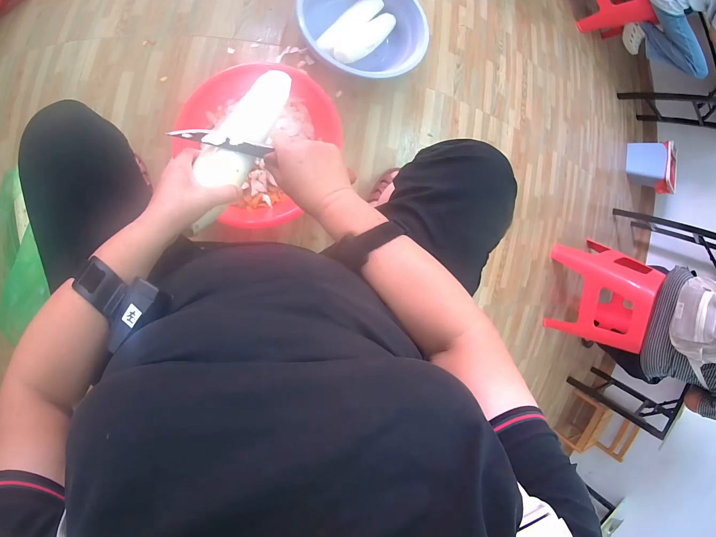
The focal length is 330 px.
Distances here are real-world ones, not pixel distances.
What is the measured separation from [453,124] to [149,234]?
816 millimetres

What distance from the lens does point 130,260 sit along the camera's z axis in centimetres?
23.6

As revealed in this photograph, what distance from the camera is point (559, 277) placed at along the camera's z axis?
118.4cm

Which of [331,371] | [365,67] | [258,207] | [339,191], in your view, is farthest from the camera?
[365,67]

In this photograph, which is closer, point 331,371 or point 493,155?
point 331,371

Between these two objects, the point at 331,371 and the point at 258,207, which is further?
the point at 258,207

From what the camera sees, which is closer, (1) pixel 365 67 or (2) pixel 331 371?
(2) pixel 331 371

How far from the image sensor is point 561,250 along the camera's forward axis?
1.06 metres

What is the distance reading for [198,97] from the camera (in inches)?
19.17

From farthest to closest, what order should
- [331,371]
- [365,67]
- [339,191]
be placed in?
[365,67] → [339,191] → [331,371]

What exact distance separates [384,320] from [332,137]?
457mm

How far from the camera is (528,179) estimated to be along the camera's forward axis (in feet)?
3.23

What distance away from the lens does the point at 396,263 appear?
1.066 ft

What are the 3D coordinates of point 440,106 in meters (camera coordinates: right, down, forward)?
(0.228, -0.440, 0.796)

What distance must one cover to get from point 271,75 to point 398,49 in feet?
1.44

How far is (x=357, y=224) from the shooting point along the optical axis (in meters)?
0.34

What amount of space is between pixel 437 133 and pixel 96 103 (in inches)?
33.11

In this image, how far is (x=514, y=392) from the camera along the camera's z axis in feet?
0.77

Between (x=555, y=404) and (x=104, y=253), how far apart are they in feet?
6.50

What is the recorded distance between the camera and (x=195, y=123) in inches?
20.62

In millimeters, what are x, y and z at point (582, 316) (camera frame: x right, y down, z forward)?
(857, 174, 1027)

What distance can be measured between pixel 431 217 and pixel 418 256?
0.07 metres

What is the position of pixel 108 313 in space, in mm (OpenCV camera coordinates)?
(-207, 36, 215)
